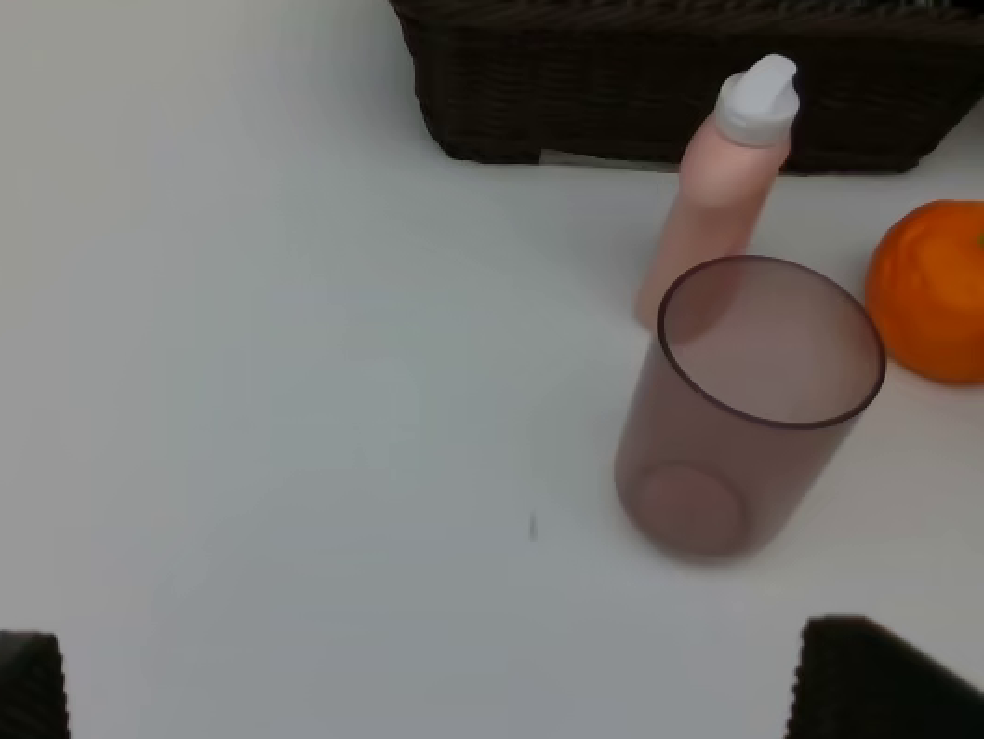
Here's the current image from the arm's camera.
If a banner gradually covered the image from the bottom up, which of the pink bottle at column 733, row 159 or the cup would be hidden first? -> the cup
To group a napkin with the cup, which side of the photo, right or left, should it be placed on? -> right
If the cup is struck on the side facing toward the orange at column 923, row 293, which way does it get knocked from the camera's view, right or left? -> left
Were the pink bottle at column 733, row 159 and the orange at column 923, row 293 swapped, would the camera then see the pink bottle at column 733, row 159 to the right or left of the orange at column 923, row 293? -> right
